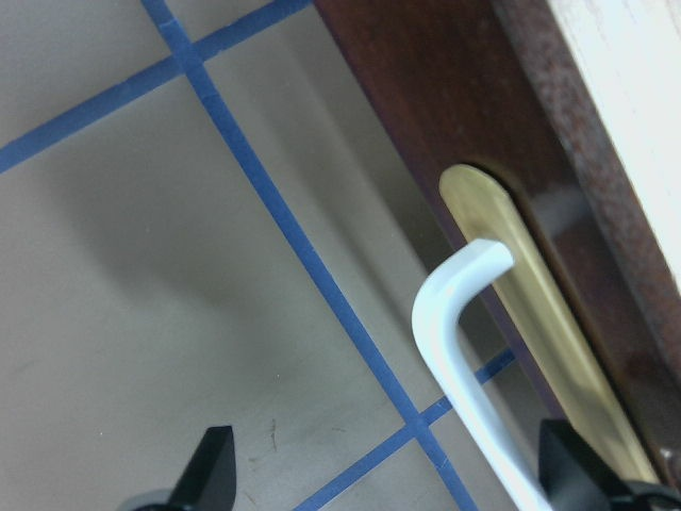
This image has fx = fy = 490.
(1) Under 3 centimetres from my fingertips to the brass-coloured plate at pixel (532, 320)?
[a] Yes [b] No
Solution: [b]
